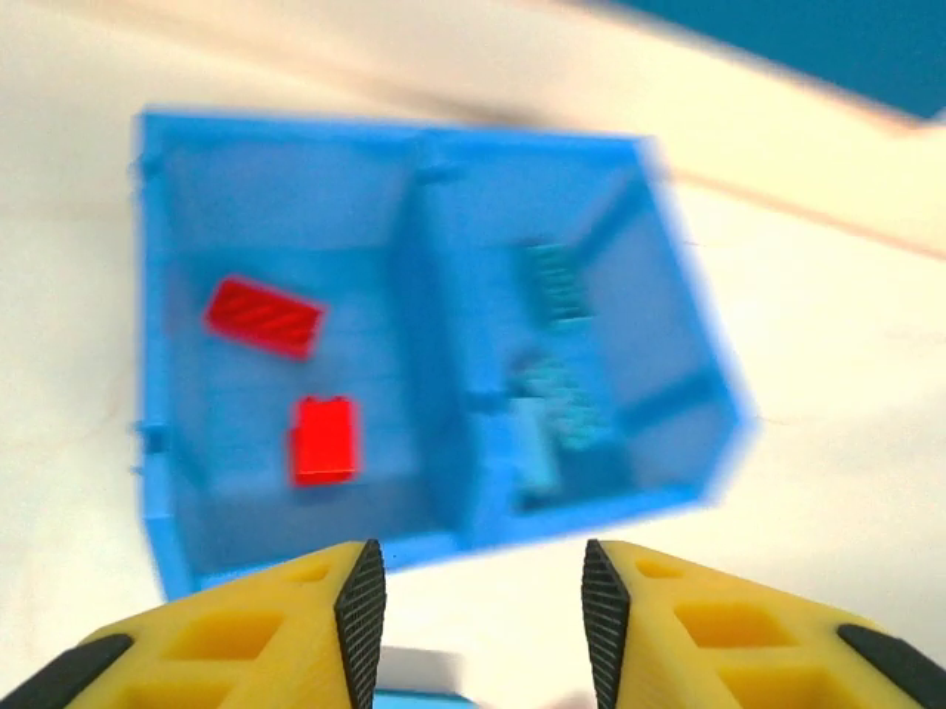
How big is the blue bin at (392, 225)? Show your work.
True size ≈ 30.1 cm
Edge pixels: (144, 355), (717, 355)
Size in the image = 717 - 144 = 573 px
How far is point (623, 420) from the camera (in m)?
0.42
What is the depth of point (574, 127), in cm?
51.3
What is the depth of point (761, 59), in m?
0.44
